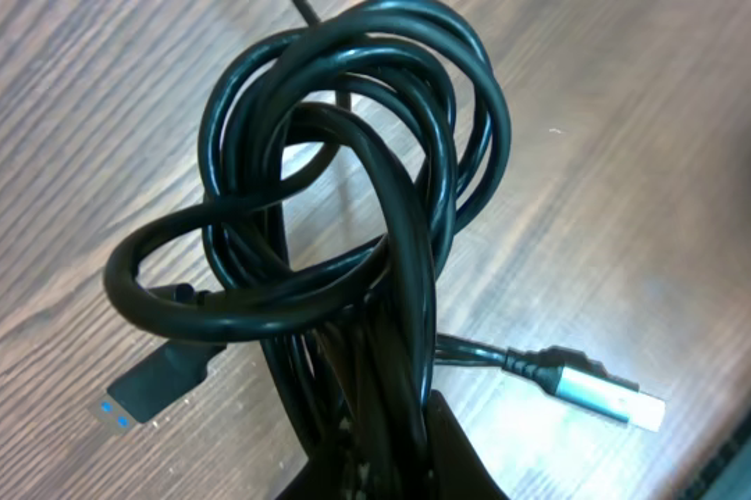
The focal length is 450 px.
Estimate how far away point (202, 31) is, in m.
0.252
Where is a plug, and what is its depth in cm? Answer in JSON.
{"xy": [569, 375], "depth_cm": 28.6}
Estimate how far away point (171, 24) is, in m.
0.249
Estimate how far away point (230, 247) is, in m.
0.106
